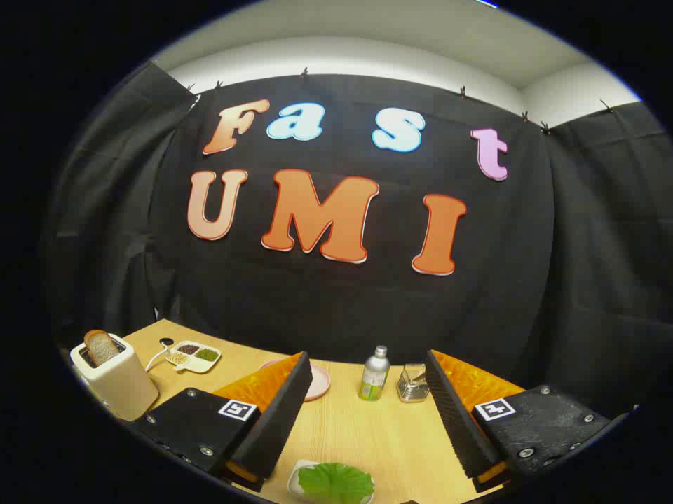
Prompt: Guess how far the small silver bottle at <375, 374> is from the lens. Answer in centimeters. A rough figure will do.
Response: 44

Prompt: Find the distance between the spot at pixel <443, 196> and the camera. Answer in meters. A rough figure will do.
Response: 0.72

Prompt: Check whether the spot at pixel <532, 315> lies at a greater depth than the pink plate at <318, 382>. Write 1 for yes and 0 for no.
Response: 1

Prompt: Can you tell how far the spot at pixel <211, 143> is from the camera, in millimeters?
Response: 783

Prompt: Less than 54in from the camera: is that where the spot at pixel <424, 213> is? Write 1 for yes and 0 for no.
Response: 1

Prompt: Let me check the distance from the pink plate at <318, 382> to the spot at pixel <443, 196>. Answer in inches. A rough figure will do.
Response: 31

